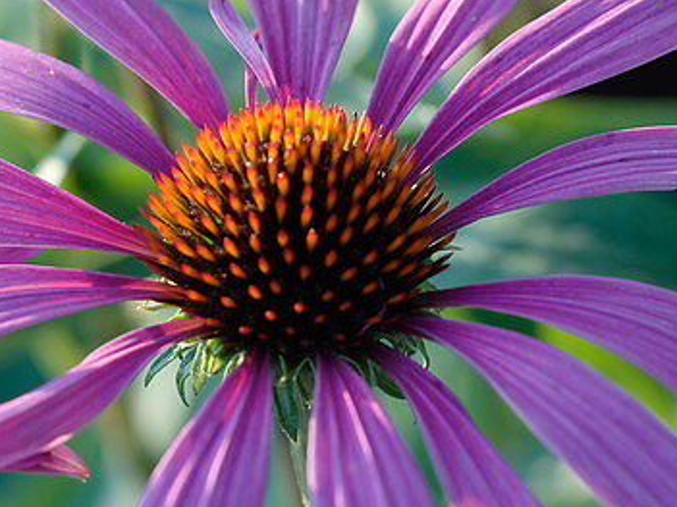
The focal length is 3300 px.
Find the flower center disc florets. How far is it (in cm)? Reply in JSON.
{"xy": [296, 232], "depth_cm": 30.4}
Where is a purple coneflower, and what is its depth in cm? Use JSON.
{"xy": [326, 307], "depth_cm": 30.4}
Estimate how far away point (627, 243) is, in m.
0.367
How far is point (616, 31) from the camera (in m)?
0.306
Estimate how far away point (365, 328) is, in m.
0.306
